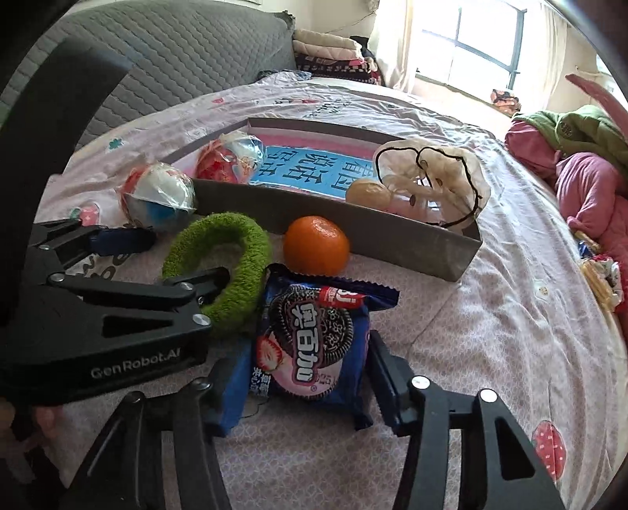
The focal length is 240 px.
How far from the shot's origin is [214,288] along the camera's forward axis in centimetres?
12.3

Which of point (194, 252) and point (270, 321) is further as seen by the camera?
point (194, 252)

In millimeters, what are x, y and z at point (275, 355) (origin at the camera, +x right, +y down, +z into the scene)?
(-16, 35, 100)

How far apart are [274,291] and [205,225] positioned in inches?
2.71

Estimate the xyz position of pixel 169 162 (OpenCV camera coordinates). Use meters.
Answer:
(-0.160, -0.126, 0.216)

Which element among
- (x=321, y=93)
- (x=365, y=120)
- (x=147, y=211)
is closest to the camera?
(x=147, y=211)

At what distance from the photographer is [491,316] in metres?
0.134

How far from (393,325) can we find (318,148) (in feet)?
0.869

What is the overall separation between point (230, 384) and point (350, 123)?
18.99 inches

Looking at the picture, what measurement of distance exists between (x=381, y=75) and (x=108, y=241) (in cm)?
262.0

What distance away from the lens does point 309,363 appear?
9.6cm

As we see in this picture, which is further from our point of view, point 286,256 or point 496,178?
point 496,178

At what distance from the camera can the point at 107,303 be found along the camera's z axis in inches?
2.56

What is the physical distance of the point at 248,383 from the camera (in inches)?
3.71

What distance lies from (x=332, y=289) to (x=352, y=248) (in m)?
0.066

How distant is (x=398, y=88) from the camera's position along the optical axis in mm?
1780

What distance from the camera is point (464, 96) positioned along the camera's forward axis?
169.6 centimetres

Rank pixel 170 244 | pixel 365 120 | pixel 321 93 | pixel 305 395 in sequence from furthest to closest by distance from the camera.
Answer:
pixel 321 93
pixel 365 120
pixel 170 244
pixel 305 395

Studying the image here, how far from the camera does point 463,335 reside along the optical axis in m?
0.123

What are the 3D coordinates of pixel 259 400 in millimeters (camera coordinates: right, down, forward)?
(-24, 59, 100)

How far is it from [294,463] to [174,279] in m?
0.101

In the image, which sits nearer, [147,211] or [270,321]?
[270,321]

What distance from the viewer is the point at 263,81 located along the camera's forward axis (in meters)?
0.693
